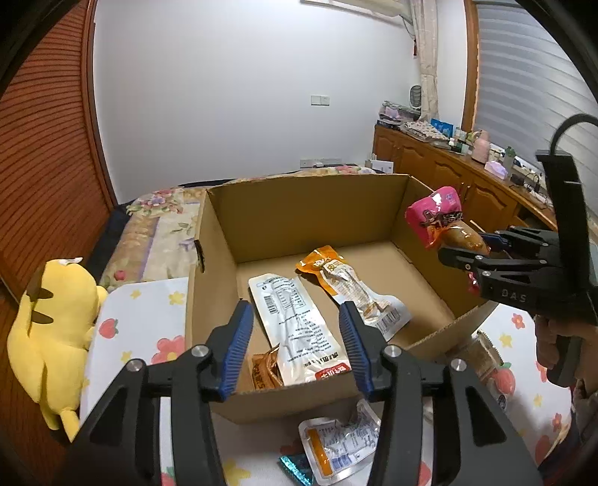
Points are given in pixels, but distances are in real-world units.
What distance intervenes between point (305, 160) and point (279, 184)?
1.905 metres

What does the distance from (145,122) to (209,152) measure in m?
0.650

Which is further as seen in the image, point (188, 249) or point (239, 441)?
point (188, 249)

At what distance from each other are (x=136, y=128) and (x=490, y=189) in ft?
8.452

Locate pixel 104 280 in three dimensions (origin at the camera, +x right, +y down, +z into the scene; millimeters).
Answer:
(-574, 98, 499)

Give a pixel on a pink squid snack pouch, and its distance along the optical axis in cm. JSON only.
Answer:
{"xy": [437, 217], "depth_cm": 19.1}

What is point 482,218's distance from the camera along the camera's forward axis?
1.059 metres

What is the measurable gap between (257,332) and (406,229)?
0.275m

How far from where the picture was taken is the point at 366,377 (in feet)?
0.217

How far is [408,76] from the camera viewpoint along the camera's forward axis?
1632 mm

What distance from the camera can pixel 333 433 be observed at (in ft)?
0.476

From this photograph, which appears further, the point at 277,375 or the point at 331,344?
the point at 331,344

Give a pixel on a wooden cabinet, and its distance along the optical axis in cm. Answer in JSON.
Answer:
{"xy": [449, 176], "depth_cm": 126.3}

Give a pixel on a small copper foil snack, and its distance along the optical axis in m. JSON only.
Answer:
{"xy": [264, 370], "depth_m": 0.199}

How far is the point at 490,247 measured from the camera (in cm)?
17.5

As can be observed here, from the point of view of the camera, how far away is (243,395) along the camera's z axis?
0.091 metres

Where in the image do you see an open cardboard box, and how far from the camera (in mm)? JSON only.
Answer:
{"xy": [299, 209], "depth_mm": 307}

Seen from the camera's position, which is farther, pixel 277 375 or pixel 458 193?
pixel 458 193

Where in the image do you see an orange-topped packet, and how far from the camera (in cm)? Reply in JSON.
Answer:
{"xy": [348, 284], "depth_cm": 29.0}

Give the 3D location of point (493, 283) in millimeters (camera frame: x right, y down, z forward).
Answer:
(138, 25, 116)

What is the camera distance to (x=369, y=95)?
5.695 feet

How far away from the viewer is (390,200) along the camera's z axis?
33.9cm

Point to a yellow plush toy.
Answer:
(52,329)
